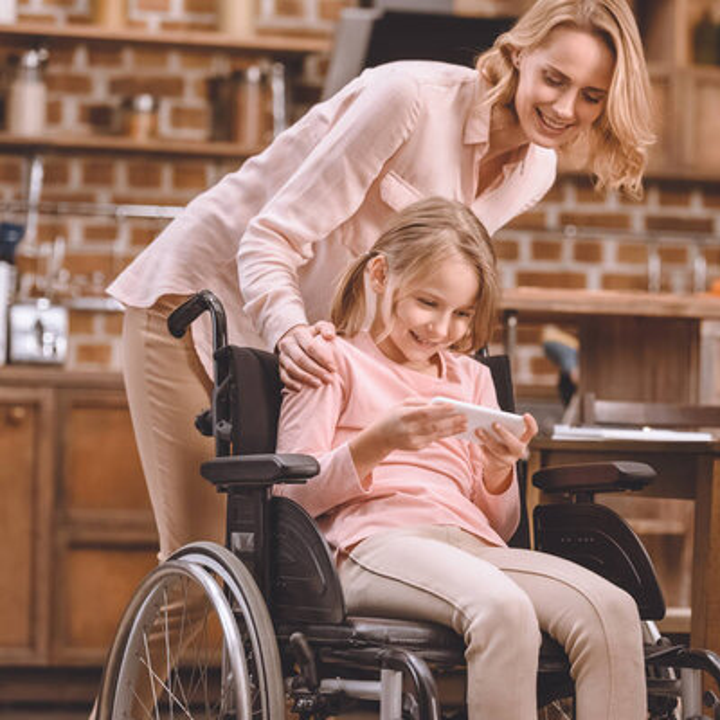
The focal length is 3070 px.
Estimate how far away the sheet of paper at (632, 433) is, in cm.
476.0
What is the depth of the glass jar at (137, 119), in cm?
862.6
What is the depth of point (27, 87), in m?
8.463
